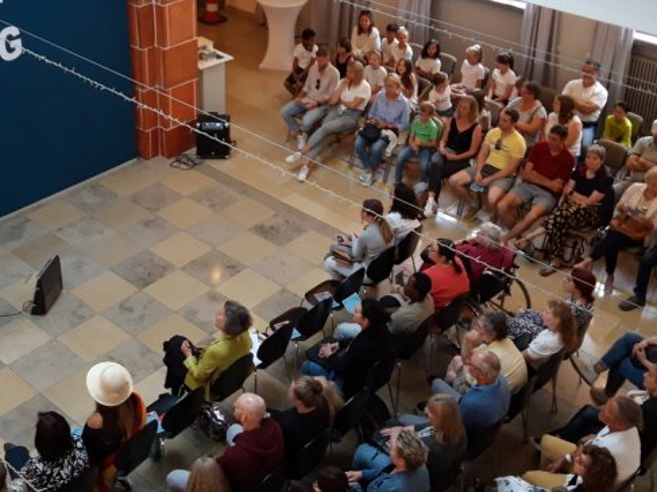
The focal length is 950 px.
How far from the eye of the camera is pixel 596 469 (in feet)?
14.7

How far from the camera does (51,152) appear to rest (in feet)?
26.4

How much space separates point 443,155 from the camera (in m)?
8.16

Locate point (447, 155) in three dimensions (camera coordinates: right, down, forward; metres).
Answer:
(1.00, -0.77, 8.13)

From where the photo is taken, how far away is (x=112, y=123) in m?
8.50

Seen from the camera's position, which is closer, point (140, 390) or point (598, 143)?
point (140, 390)

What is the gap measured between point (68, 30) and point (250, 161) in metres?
2.13

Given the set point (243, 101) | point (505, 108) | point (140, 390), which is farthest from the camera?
point (243, 101)

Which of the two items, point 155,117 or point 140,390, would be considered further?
point 155,117

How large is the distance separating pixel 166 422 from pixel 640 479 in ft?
9.18

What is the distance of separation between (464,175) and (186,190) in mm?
2431

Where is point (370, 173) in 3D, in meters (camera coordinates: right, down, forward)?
(0.38, -0.67, 8.75)

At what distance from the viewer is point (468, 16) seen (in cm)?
1032

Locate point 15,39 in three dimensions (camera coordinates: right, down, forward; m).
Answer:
(-2.46, -1.62, 7.37)

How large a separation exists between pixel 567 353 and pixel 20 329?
12.1ft

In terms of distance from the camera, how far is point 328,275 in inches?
291

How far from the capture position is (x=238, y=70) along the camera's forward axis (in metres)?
10.9

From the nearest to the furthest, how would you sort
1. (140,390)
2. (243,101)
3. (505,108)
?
(140,390)
(505,108)
(243,101)

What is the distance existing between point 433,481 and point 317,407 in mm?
682

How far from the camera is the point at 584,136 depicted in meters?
8.43

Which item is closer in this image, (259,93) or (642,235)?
(642,235)

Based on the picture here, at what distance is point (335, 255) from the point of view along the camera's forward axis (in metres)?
6.88

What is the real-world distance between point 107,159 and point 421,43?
3978 mm
